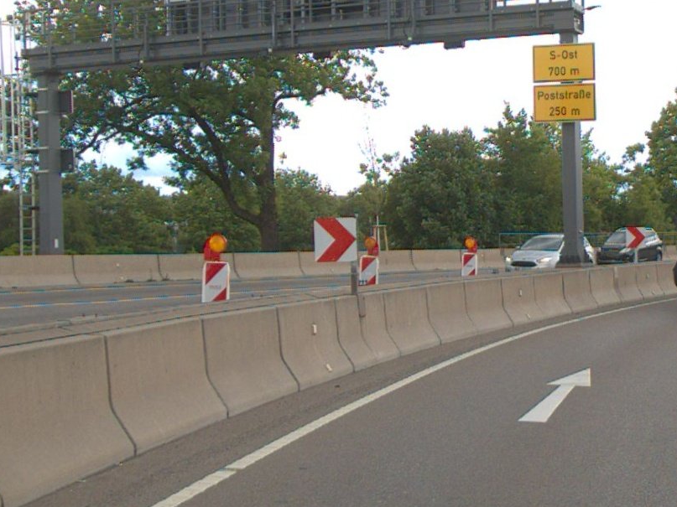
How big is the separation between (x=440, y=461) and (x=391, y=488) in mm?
1138

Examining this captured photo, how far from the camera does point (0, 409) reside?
793 cm

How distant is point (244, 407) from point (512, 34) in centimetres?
1994

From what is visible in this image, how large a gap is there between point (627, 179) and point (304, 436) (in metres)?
68.8

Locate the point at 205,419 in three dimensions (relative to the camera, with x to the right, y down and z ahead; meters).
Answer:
(-1.02, 1.24, 10.87)

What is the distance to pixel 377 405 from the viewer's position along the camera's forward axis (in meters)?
12.5

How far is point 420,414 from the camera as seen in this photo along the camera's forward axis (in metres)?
12.0

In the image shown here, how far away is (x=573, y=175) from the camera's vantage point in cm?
6817

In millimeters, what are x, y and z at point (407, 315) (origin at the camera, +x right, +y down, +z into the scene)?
(924, 793, 18158)

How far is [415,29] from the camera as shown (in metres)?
31.0

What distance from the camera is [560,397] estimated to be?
13270 millimetres

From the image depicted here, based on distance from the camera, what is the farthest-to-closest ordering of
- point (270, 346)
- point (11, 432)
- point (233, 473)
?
point (270, 346), point (233, 473), point (11, 432)

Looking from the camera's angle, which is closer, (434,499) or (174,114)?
(434,499)

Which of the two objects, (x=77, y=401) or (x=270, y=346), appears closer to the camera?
(x=77, y=401)

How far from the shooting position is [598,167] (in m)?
77.2

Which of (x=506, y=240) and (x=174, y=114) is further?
(x=506, y=240)

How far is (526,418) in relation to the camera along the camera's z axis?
1175 centimetres

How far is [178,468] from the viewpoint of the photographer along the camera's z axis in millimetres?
9228

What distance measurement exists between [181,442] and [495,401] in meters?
3.75

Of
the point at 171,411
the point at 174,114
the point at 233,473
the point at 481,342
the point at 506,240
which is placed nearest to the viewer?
the point at 233,473

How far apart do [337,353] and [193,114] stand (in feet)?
114

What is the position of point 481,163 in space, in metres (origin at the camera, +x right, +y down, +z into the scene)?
(6.86, -4.10, 64.58)

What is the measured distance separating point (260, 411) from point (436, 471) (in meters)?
3.14
